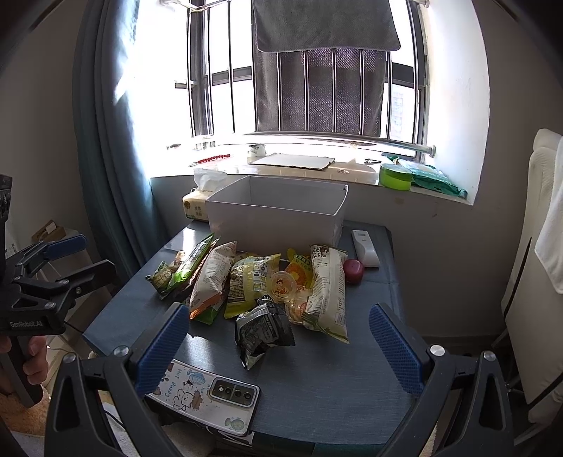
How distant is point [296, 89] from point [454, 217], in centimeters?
84 cm
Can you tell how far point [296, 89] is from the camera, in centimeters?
81 cm
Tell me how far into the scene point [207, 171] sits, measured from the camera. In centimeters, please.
61 cm
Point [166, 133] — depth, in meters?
0.83 m
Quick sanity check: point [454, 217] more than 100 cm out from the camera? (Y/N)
N
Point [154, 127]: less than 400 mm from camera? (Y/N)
N
